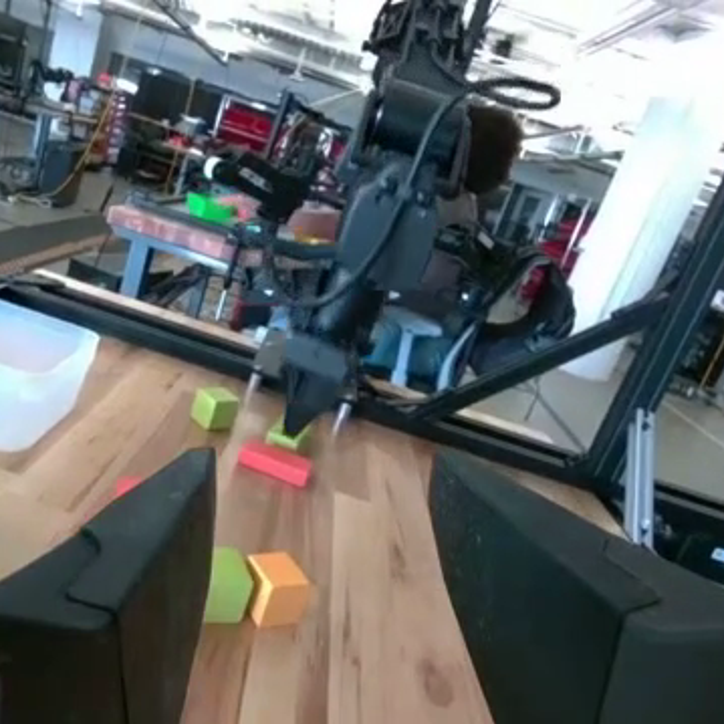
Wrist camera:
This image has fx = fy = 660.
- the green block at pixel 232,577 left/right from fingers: left by 1.3 in
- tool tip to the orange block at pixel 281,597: 11.2 in
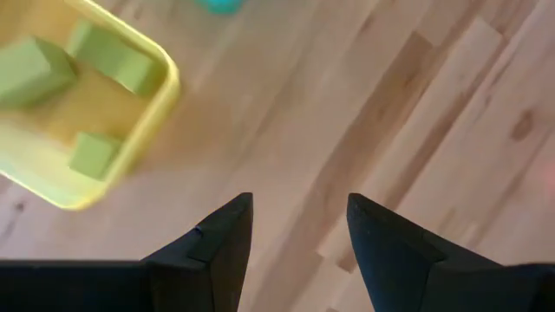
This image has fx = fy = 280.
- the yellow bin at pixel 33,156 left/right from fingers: left by 8.4 in
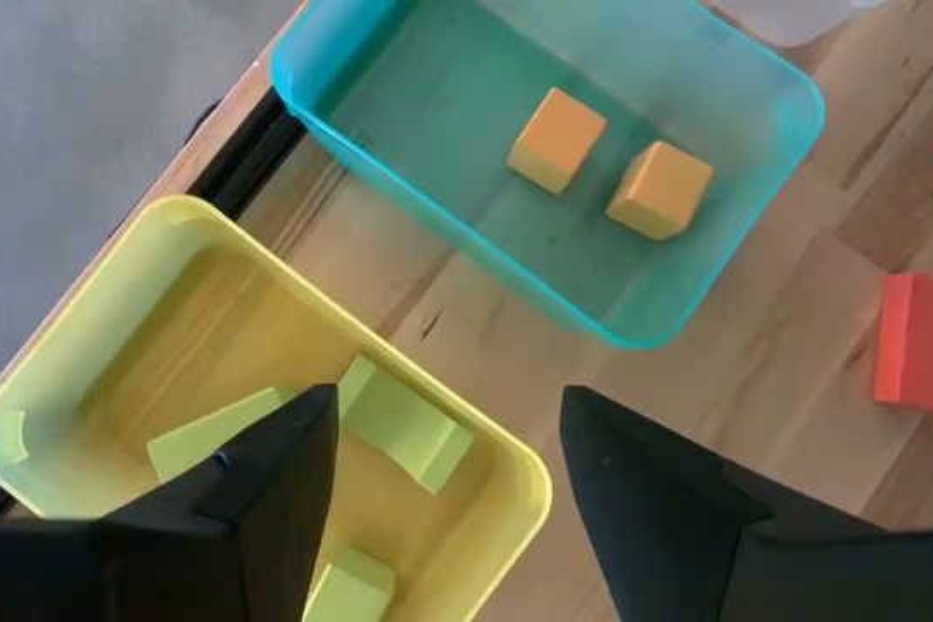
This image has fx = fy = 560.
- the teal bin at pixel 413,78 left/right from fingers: left by 0.3 in
